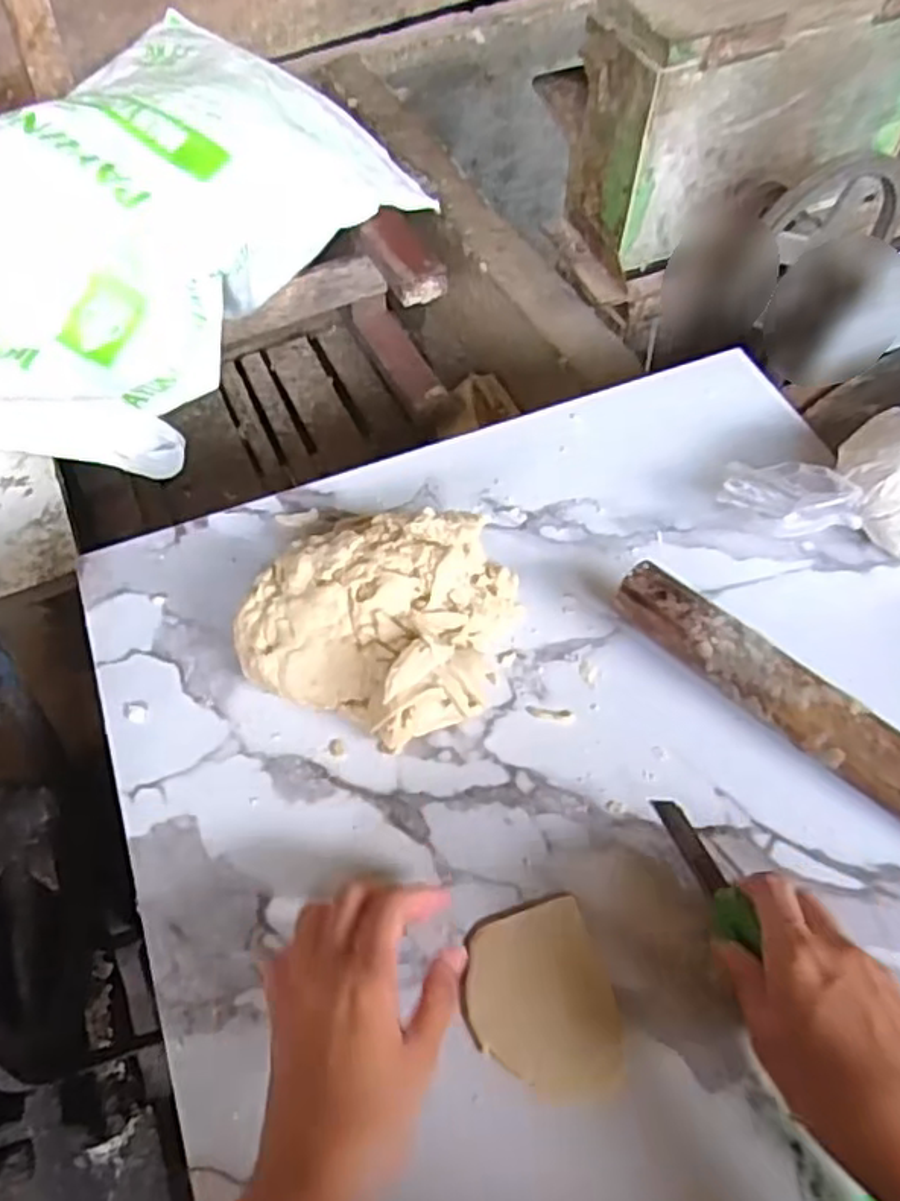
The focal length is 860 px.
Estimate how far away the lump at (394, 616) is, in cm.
48.6
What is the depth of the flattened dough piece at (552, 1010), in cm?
40.0
